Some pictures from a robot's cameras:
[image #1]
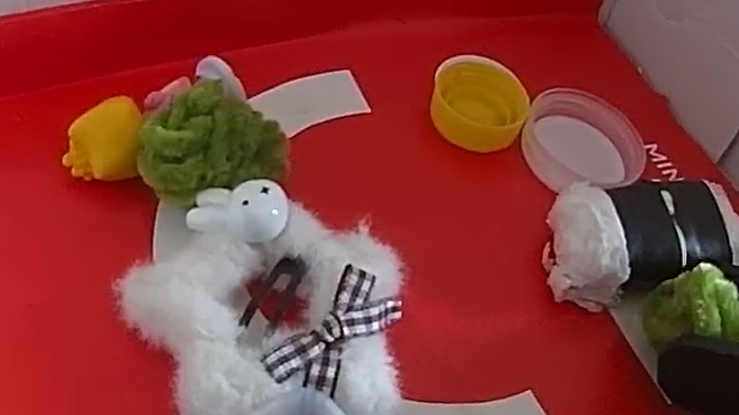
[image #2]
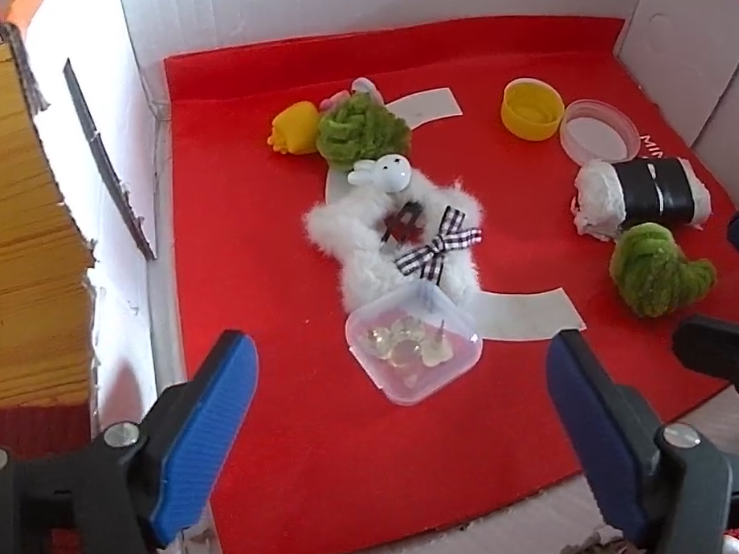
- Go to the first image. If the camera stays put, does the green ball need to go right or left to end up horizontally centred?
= right
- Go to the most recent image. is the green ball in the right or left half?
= right
